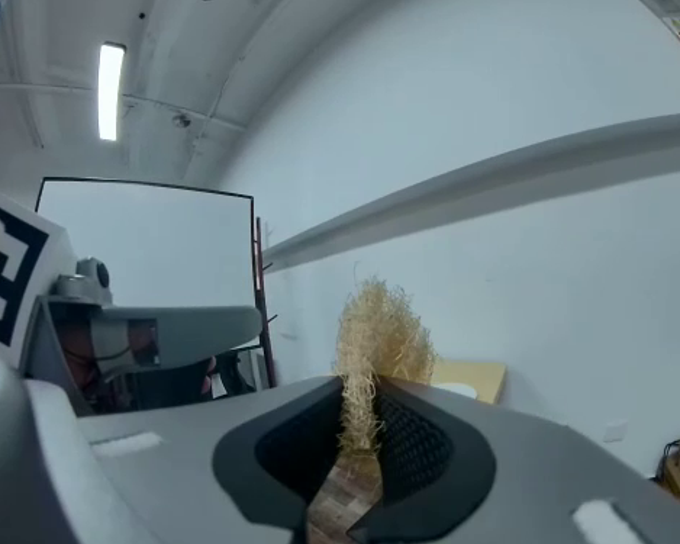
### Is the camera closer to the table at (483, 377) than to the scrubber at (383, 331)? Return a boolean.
False

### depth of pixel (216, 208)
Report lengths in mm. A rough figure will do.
Around 1100 mm

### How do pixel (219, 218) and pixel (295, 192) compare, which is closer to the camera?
Pixel (219, 218)

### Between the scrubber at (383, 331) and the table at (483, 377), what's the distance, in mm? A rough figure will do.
Around 739 mm

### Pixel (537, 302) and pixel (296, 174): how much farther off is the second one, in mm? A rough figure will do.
Around 746 mm

